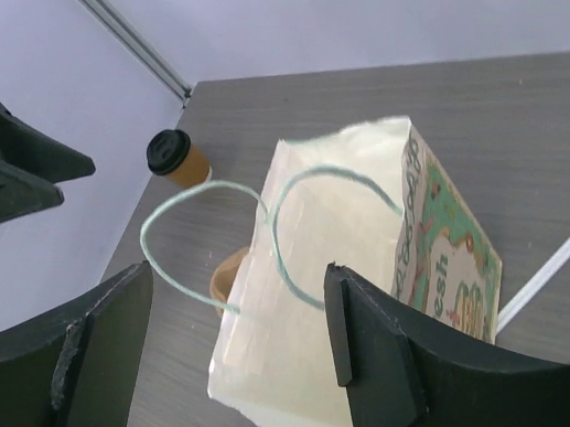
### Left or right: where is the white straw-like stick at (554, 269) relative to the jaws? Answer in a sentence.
With the gripper as reference, the white straw-like stick at (554, 269) sits to the right.

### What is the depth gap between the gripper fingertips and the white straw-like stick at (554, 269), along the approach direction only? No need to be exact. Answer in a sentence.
The along-axis distance from the fingertips to the white straw-like stick at (554, 269) works out to 0.17 m.

